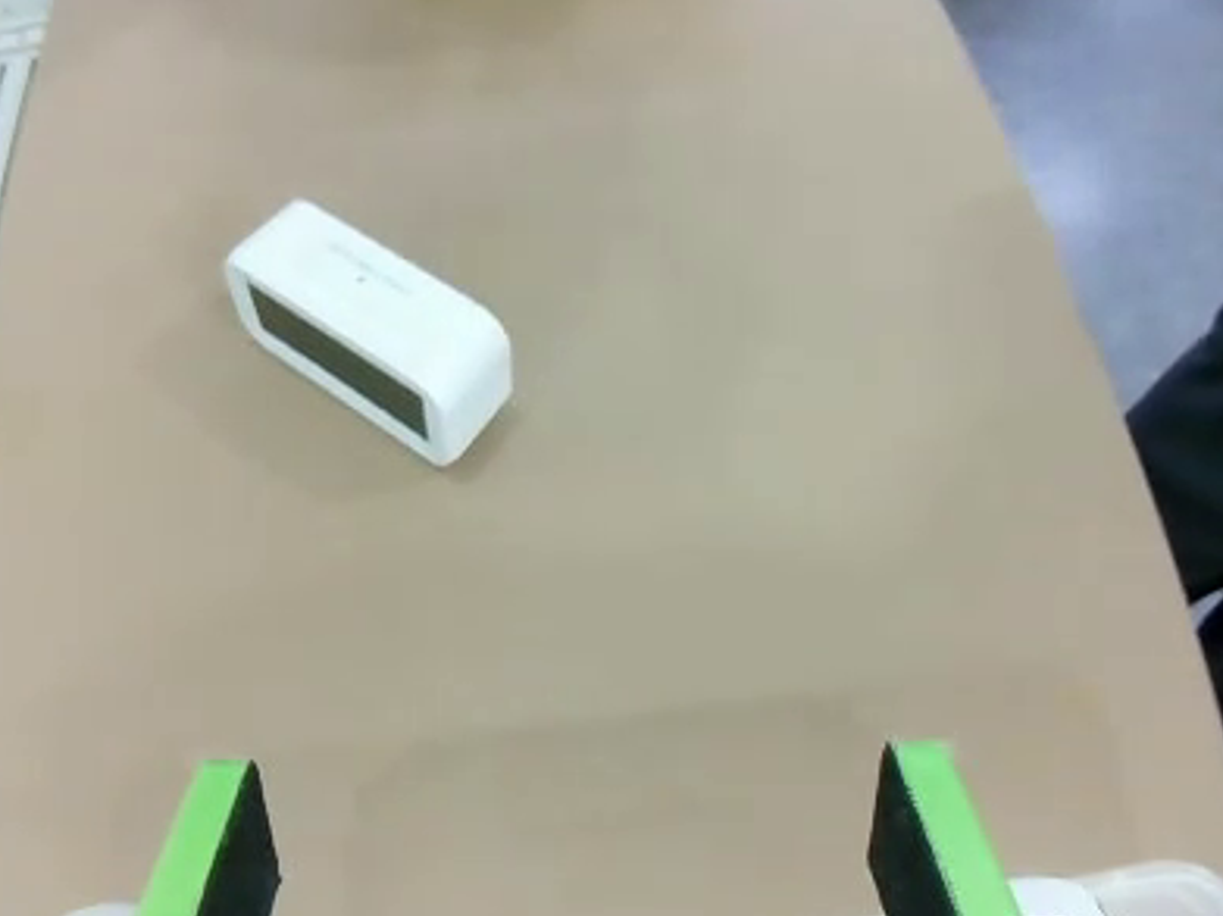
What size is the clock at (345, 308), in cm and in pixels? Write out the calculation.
Actual size ~ 14.0 cm
Edges: (246, 241), (496, 412)
Size in pixels = sqrt((496 - 246)**2 + (412 - 241)**2) = 303 px
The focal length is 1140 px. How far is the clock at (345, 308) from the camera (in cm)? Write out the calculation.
Distance from the camera = focal length * actual size / size in pixels = 1140 * 14.0 / 303 = 52.7 cm
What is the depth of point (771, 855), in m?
0.446
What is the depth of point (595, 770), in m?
0.465
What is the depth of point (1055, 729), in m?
0.467
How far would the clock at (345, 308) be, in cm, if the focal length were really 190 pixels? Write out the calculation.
Distance from the camera = focal length * actual size / size in pixels = 190 * 14.0 / 303 = 8.8 cm
